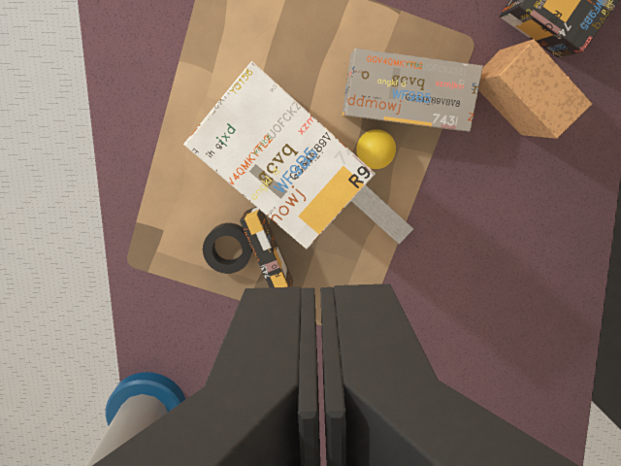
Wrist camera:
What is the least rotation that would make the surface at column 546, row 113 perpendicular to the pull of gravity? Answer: About 0°.
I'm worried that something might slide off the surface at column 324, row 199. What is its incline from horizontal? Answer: About 0°.
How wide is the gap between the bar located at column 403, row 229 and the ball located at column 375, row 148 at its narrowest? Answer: About 0.7 inches.
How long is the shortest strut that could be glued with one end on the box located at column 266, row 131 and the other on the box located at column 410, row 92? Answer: About 0.9 inches.
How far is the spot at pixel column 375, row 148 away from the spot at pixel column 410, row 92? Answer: About 2.4 inches.
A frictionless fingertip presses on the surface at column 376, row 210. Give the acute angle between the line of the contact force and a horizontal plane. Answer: About 90°.
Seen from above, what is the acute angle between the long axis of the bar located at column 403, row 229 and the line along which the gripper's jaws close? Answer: About 44°.
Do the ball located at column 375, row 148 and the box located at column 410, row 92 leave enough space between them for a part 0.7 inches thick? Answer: No.
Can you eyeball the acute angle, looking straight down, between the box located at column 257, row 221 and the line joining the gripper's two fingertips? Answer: About 70°.
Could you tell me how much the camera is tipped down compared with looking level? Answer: About 77°.
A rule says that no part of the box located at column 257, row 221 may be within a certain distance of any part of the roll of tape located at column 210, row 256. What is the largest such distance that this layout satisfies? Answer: About 0.2 inches.
